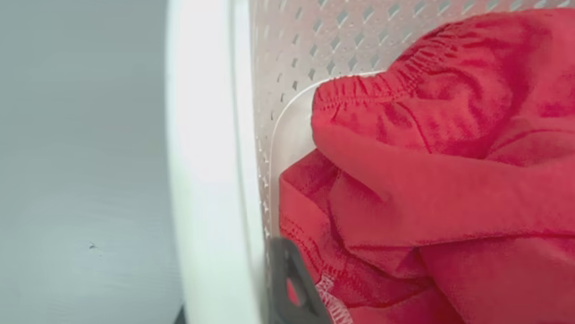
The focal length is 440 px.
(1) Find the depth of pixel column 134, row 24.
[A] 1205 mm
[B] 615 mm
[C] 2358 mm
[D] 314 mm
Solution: D
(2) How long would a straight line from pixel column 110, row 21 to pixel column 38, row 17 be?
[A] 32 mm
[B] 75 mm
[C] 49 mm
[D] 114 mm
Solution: C
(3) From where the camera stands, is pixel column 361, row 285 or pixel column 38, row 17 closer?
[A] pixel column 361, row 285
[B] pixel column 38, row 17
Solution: A
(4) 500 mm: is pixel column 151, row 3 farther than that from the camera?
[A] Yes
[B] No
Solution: B
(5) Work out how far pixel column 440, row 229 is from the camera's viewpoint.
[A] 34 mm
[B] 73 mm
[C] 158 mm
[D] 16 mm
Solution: C
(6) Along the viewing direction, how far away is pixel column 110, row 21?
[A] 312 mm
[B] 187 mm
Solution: A
